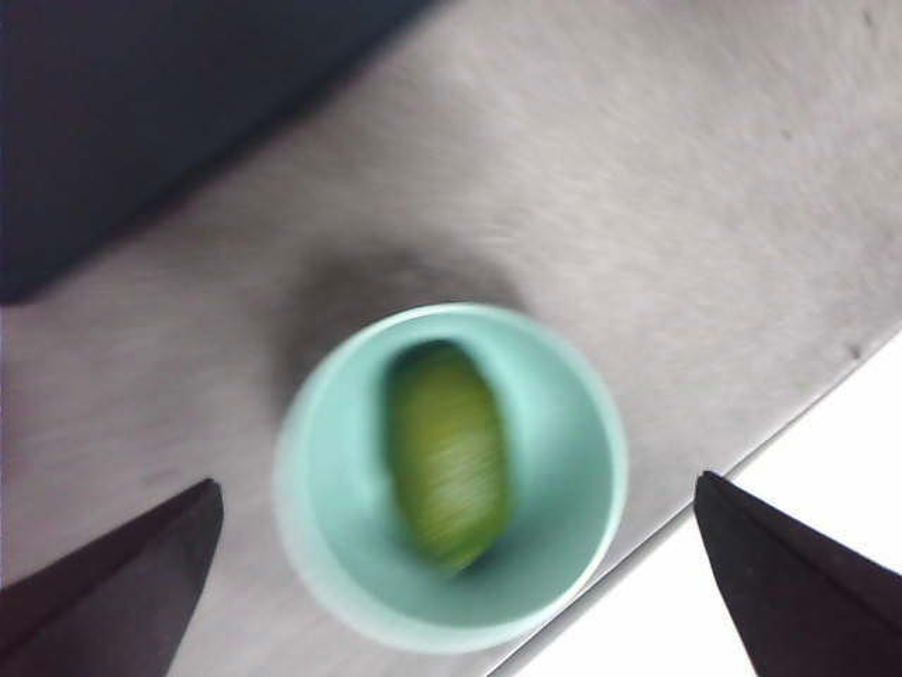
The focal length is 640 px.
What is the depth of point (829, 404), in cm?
30.3
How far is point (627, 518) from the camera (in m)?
0.287
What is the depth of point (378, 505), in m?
0.255
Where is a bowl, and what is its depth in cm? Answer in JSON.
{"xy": [355, 504], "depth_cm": 25.2}
